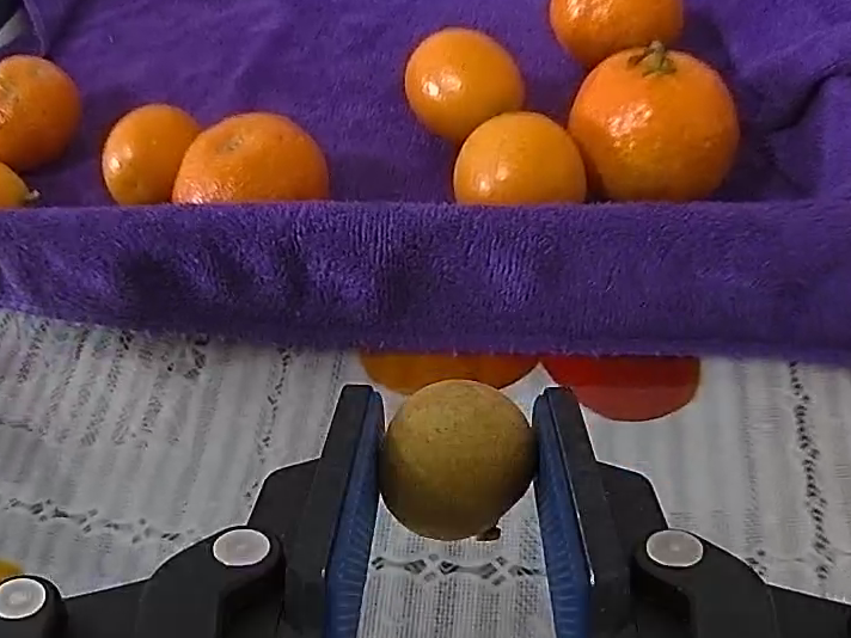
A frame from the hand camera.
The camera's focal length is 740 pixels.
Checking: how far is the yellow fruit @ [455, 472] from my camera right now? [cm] 10.3 cm
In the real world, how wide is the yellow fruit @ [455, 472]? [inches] 0.9 in
